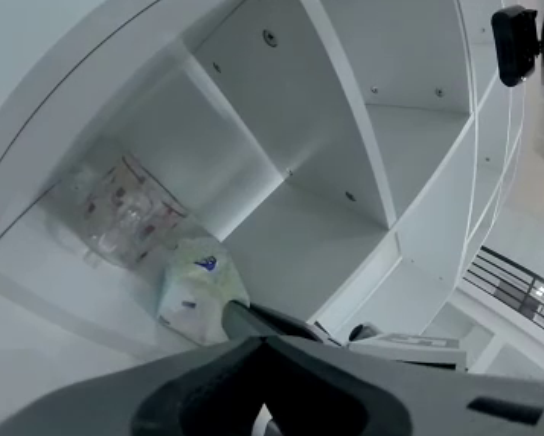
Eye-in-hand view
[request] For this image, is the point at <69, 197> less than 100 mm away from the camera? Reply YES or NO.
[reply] NO.
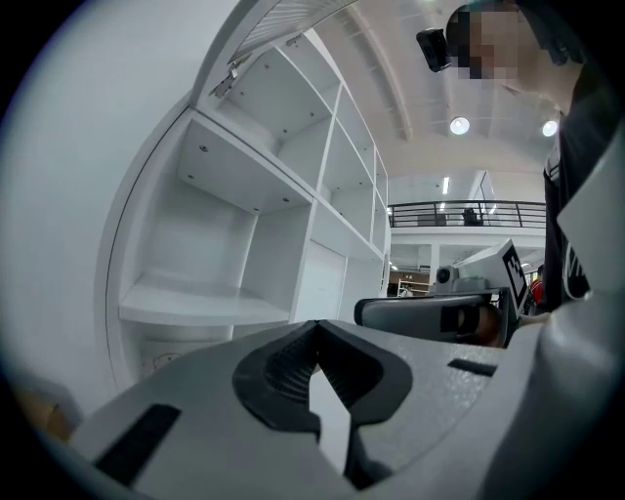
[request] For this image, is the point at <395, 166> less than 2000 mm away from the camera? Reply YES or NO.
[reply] NO.
